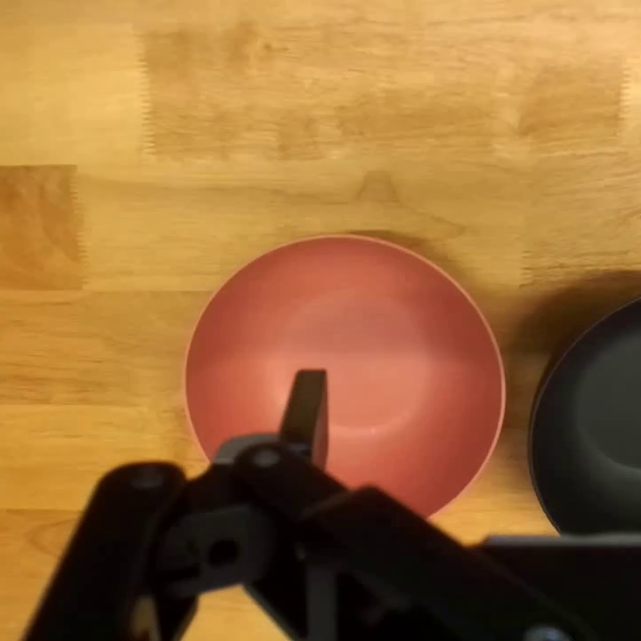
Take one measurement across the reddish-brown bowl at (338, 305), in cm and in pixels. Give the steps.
Actual span ~ 17.3 cm
Opposite edges: (198, 322), (503, 405)
Apparent span = sqrt((503 - 198)**2 + (405 - 322)**2) = 316 px
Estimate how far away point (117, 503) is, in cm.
10.1
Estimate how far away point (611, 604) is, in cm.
8.4
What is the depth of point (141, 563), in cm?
8.8
